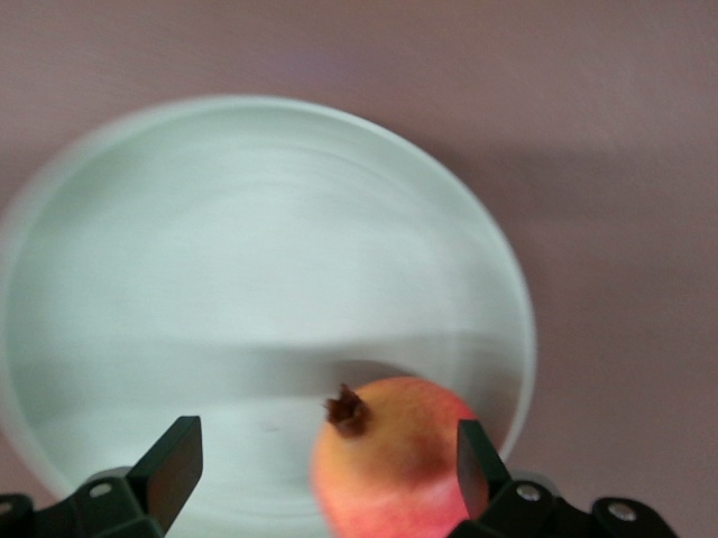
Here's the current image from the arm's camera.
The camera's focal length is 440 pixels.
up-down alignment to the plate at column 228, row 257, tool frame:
Up 6.2 centimetres.
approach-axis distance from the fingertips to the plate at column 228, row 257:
3.8 centimetres.
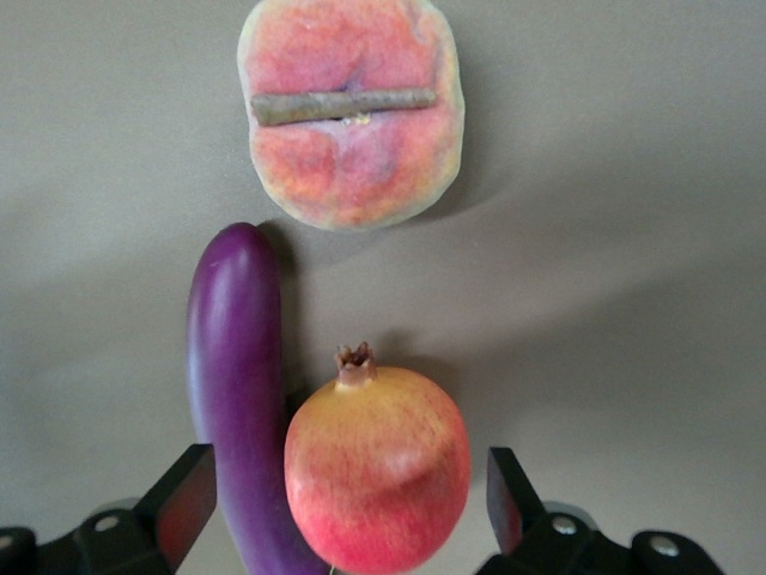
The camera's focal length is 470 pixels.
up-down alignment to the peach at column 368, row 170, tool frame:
Up 9.7 centimetres.
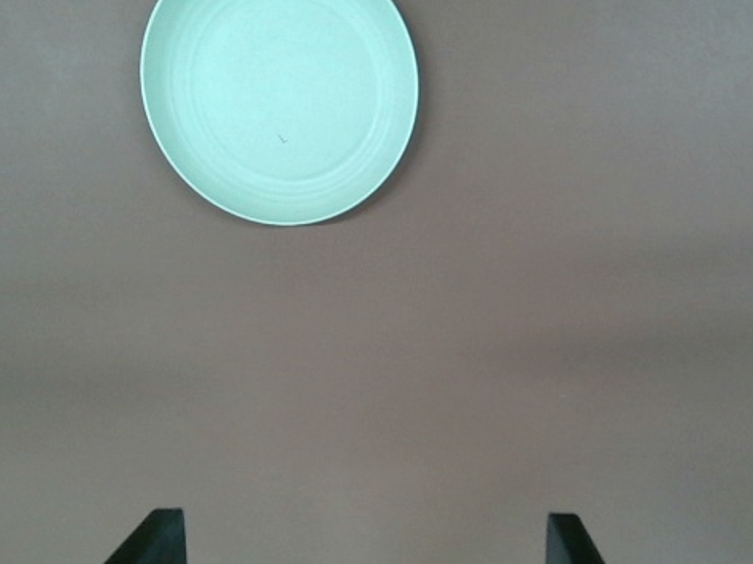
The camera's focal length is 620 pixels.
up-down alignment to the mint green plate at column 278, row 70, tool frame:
Up 21.3 centimetres.
